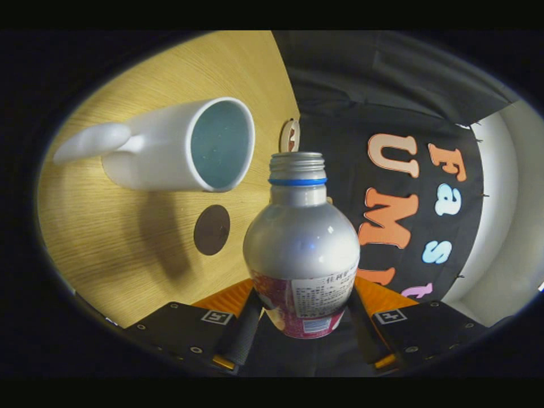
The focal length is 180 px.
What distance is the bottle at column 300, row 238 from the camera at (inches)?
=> approx. 3.4 in
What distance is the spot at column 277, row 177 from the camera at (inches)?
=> approx. 3.7 in
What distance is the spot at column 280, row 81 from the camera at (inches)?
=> approx. 19.9 in
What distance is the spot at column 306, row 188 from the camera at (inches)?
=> approx. 3.6 in
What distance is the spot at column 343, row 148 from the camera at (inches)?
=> approx. 33.2 in
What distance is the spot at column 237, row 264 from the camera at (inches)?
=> approx. 16.3 in
